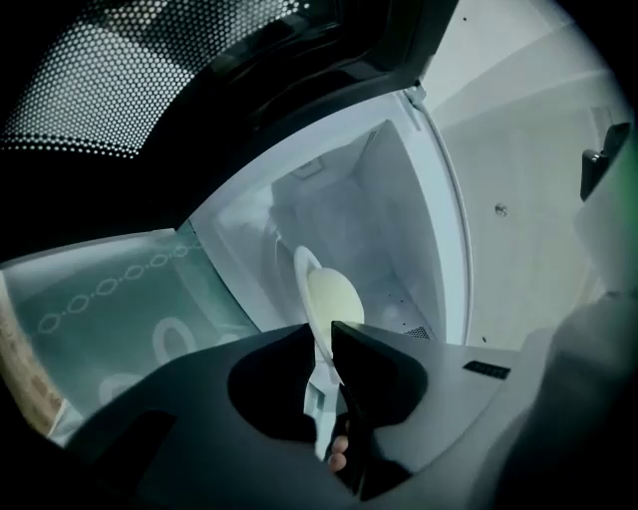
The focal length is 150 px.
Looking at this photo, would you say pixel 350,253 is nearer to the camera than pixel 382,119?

No.

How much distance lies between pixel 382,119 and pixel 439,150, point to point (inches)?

1.9

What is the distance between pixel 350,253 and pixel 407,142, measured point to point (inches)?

12.0

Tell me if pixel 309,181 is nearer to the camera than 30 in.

Yes.

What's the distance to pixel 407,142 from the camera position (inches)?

3.3

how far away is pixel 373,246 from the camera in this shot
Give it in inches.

14.2

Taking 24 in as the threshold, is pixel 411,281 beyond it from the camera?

No.

